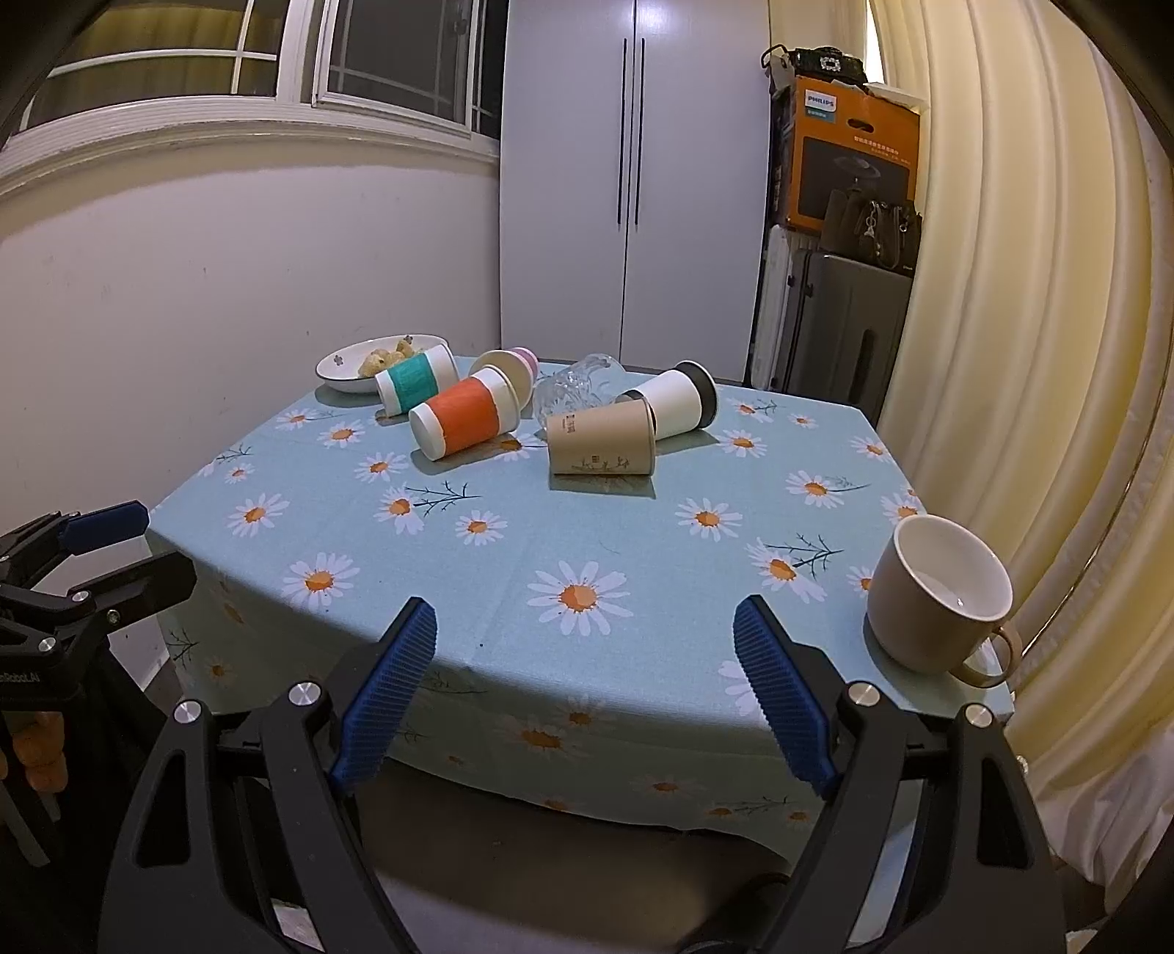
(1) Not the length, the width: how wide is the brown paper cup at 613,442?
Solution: 5.7 centimeters
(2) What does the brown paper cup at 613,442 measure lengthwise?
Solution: 8.7 centimeters
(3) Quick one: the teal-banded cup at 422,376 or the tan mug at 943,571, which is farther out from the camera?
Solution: The teal-banded cup
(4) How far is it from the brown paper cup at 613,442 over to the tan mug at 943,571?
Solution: 28.5 centimeters
